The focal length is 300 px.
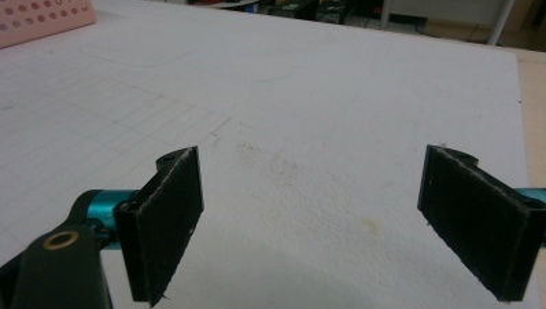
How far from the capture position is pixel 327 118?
0.23 m

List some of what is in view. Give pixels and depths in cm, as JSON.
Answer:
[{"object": "white gridded mat", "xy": [298, 111], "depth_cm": 23.8}, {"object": "basket", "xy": [36, 11], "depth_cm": 39.4}]

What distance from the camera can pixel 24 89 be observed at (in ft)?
0.94

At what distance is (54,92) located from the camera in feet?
0.92

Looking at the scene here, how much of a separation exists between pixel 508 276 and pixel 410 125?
0.555 feet

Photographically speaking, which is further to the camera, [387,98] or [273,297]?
[387,98]

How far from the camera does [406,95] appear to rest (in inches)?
9.97

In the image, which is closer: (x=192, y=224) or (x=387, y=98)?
(x=192, y=224)

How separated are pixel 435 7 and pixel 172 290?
1969 millimetres

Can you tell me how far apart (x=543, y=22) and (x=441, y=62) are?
80.16 inches

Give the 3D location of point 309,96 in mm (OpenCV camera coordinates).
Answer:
(31, -50, 256)

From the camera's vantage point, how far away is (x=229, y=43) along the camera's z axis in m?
0.37

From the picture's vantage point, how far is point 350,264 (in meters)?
0.14

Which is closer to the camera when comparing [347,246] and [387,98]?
[347,246]

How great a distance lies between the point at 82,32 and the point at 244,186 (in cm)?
40.6

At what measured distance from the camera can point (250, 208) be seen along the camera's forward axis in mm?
163

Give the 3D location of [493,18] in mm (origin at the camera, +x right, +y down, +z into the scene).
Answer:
(1158, -714, 1524)

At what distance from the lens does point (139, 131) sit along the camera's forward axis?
226 mm
